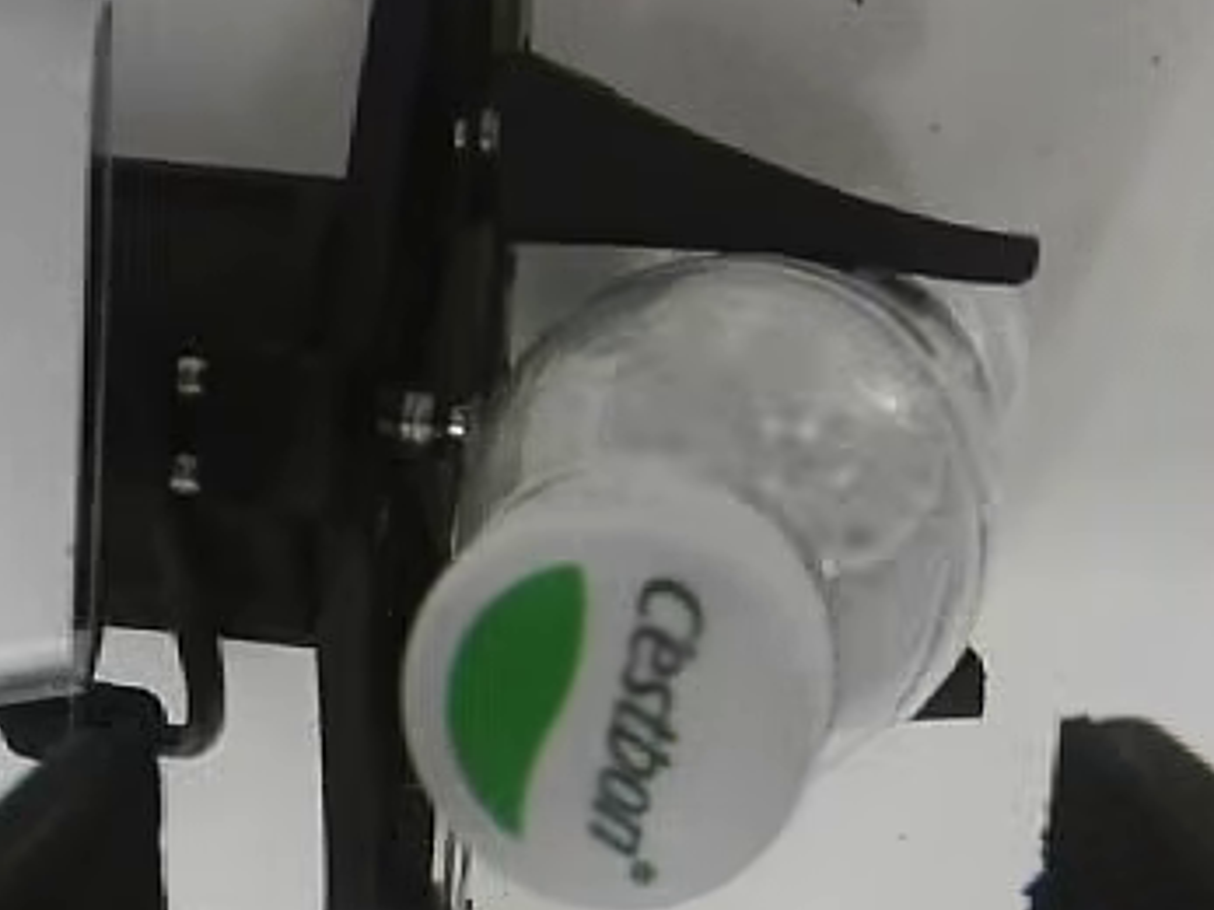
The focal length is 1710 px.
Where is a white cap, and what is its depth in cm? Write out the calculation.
Position in the image: (620, 663)
Opposite edges: (521, 883), (717, 491)
Size in pixels = √((717 - 521)² + (883 - 491)²) = 438 px
Actual size ≈ 3.2 cm
Distance = focal length × actual size / size in pixels = 1710 × 3.2 / 438 = 12.5 cm
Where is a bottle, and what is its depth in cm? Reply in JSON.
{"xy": [711, 666], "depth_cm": 12.1}
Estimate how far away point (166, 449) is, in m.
0.207
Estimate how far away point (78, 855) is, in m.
0.102
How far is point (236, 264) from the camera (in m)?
0.210
